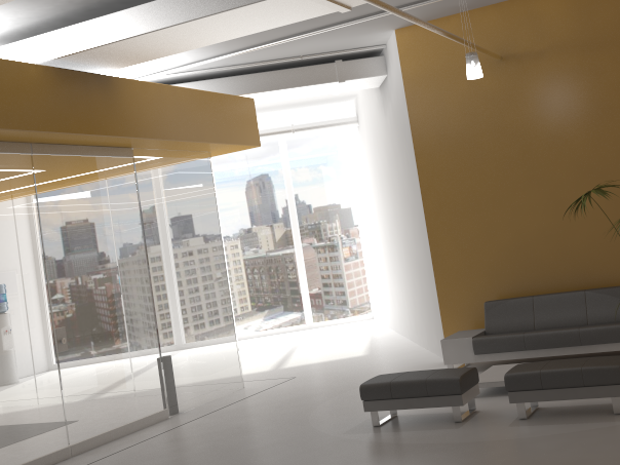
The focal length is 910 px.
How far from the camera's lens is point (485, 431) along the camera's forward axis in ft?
25.5

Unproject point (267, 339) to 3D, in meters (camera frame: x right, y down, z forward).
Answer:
(-0.89, 2.24, 19.32)

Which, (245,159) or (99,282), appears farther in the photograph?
(245,159)

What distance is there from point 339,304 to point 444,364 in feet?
30.0

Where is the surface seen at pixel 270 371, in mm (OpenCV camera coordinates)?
(-600, 2099, 13987)

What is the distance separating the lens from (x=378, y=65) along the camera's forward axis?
13.3m

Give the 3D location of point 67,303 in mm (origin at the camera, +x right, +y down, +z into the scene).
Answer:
(-2579, 748, 9754)

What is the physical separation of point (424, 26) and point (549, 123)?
3101mm

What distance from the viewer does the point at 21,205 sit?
9344 millimetres

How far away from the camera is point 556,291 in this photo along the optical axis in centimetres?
1143

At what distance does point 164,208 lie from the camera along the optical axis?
11.5m

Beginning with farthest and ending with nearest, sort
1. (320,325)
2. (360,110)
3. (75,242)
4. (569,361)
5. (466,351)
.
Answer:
(320,325), (360,110), (466,351), (75,242), (569,361)

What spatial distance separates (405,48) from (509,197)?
2.44 meters

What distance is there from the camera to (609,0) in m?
10.9

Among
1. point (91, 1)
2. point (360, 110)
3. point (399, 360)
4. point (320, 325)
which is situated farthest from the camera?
point (320, 325)

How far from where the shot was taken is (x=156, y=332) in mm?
11050

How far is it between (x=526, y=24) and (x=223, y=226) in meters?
10.1

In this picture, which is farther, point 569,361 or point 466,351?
point 466,351

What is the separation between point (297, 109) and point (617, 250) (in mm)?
8341

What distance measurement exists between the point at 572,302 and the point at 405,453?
170 inches

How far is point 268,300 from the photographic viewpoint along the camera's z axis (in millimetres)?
20081

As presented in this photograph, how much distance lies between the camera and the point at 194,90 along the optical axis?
11.6m

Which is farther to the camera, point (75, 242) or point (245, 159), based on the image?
point (245, 159)
